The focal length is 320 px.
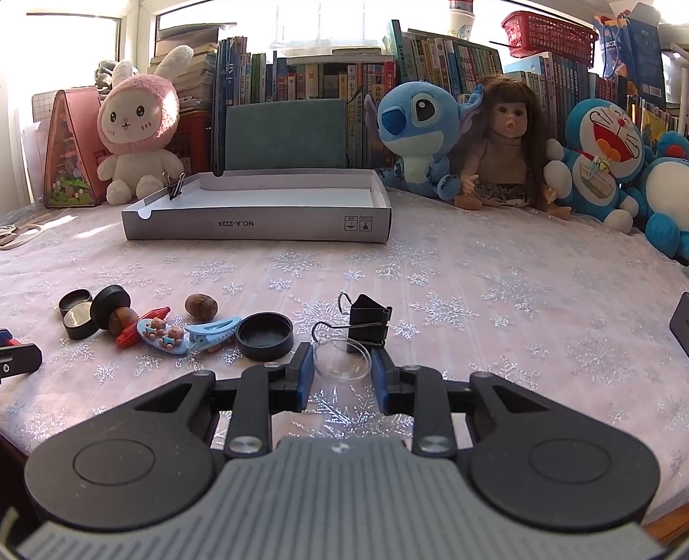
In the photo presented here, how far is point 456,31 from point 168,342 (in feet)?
2.590

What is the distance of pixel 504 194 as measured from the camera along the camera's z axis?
1.548 ft

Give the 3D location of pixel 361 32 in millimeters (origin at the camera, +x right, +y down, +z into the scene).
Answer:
(44, -633, 657)

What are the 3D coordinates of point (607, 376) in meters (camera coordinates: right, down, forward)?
(0.177, 0.066, 0.158)

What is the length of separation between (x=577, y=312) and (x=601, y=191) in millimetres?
367

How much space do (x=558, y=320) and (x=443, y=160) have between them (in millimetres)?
329

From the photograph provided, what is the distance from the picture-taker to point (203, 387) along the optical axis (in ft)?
0.258

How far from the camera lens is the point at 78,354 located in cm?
16.2

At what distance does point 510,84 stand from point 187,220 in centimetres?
50.3

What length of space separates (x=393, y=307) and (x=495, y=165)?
0.380m

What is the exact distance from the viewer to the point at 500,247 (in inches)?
13.10

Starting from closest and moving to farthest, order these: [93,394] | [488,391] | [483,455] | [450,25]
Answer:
1. [483,455]
2. [488,391]
3. [93,394]
4. [450,25]

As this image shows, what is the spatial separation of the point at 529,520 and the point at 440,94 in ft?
1.664

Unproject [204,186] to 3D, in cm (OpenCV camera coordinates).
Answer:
(-24.4, -16.2, 51.3)

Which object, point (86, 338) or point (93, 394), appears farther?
point (86, 338)

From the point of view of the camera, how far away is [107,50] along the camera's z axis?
1.863 feet

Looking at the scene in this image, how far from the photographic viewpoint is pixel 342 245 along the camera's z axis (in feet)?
1.030

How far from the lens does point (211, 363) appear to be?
174 millimetres

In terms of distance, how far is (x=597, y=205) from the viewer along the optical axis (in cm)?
43.0

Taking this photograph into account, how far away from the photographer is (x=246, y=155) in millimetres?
527

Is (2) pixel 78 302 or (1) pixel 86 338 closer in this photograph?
(1) pixel 86 338

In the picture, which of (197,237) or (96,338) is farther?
(197,237)

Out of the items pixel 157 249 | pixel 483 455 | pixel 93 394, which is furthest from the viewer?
pixel 157 249
